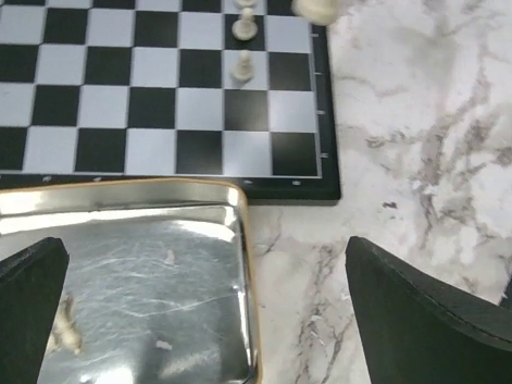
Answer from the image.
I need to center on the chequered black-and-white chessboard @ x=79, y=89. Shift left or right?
Left.
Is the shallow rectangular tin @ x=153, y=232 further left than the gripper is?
Yes.
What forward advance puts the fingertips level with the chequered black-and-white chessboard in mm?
175 mm.
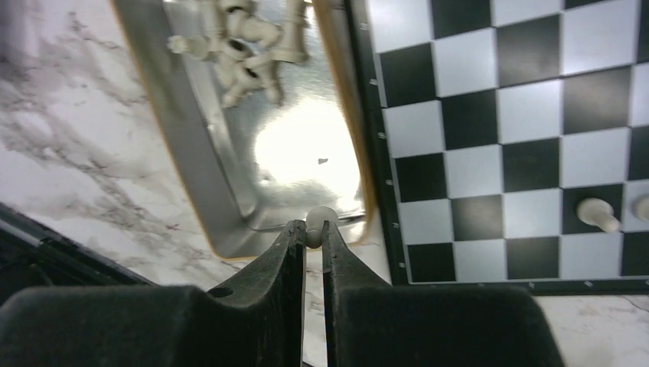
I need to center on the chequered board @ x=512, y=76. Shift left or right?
Right.
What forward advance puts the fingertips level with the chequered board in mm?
81 mm.
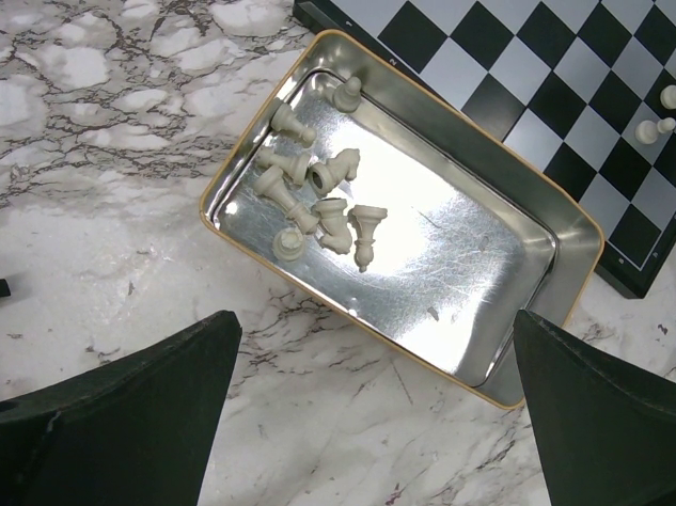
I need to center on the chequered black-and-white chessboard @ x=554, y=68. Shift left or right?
Right.
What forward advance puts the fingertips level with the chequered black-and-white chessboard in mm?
199 mm.
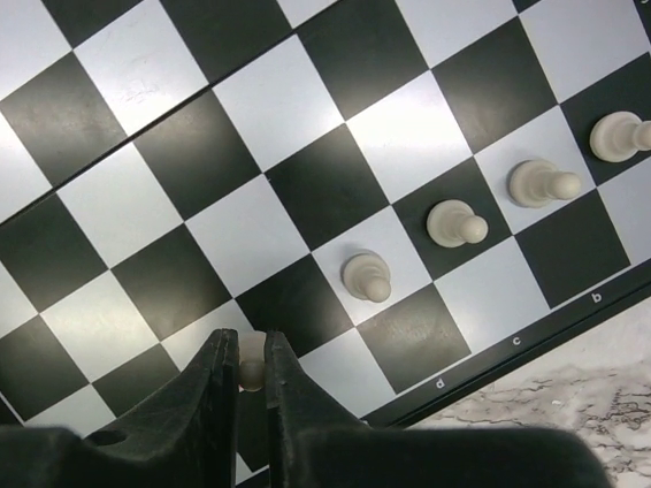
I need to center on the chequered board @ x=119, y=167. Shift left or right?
Left.
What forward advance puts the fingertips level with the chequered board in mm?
54 mm.
